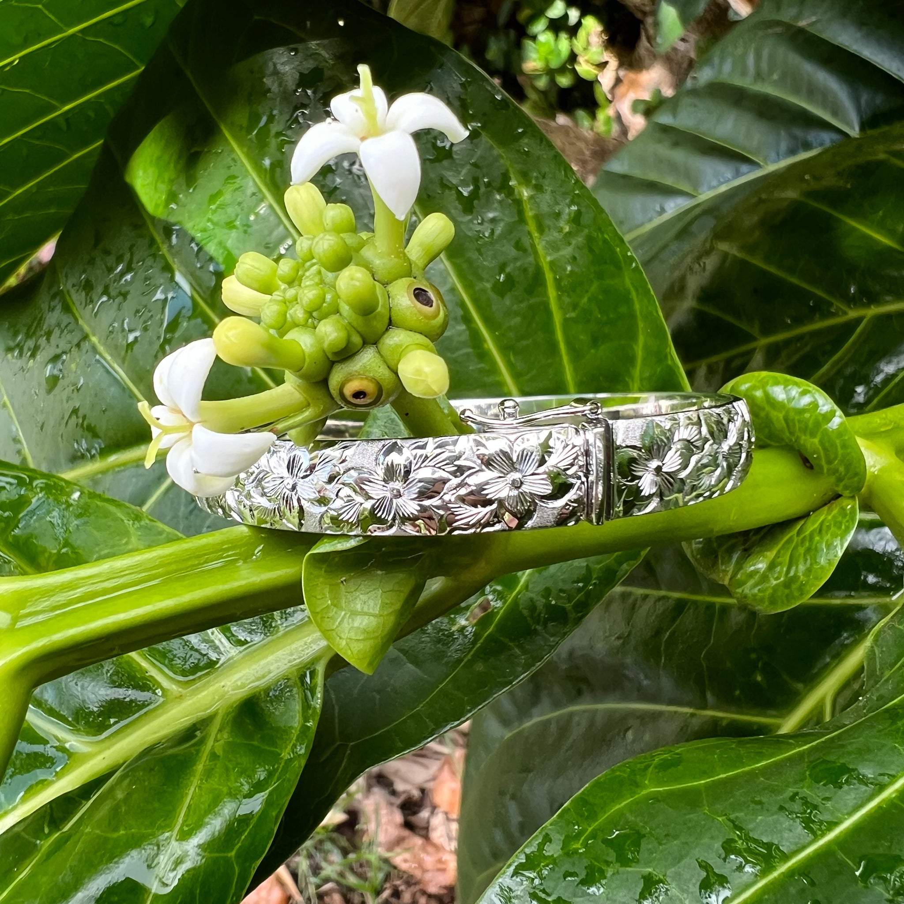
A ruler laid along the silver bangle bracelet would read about 0.065 meters.
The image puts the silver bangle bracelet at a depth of 0.145 meters.
